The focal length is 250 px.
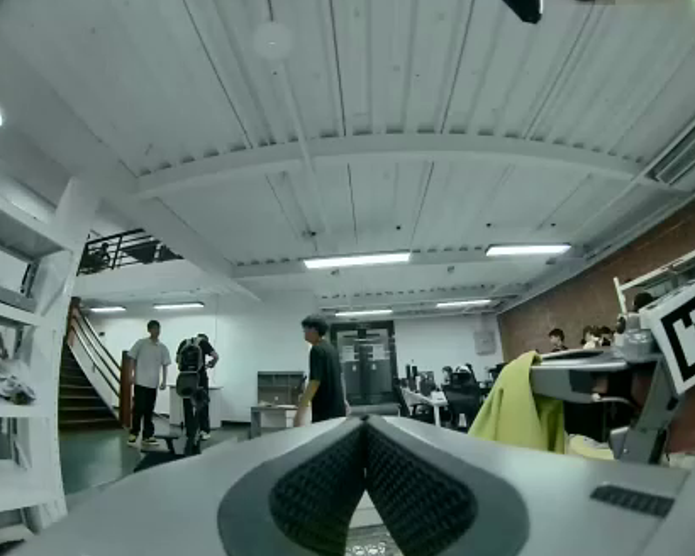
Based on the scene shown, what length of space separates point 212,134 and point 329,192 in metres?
1.099

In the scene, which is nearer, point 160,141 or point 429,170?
point 160,141

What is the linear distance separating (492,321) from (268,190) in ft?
16.762

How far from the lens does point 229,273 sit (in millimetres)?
3551

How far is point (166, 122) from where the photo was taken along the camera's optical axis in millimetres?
1458

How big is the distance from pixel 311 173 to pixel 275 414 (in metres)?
3.775

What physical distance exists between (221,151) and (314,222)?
4.041 ft

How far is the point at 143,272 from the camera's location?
12.530 ft

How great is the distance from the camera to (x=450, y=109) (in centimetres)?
151.1

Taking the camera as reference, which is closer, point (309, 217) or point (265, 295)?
point (309, 217)

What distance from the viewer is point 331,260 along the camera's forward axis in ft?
9.016

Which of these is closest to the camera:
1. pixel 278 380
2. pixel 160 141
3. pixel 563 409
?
pixel 563 409

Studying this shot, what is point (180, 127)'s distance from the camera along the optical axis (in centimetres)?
152.2

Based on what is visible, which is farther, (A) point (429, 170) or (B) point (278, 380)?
(B) point (278, 380)

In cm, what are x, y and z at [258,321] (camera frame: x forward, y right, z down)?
(453.8, -164.5, 78.3)

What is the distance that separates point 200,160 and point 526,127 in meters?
2.525

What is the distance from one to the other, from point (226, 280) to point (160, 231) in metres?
1.478

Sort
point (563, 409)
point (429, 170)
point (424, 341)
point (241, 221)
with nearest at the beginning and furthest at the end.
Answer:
point (563, 409) < point (429, 170) < point (241, 221) < point (424, 341)

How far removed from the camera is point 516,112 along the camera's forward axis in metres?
1.450

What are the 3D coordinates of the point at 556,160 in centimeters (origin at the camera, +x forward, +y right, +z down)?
(157.9, 164.0, -97.3)

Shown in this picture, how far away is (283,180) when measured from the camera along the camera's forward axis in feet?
7.039

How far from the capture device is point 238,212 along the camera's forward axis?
252.7 centimetres

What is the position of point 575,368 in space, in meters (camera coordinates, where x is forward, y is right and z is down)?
(0.143, 0.171, 0.066)
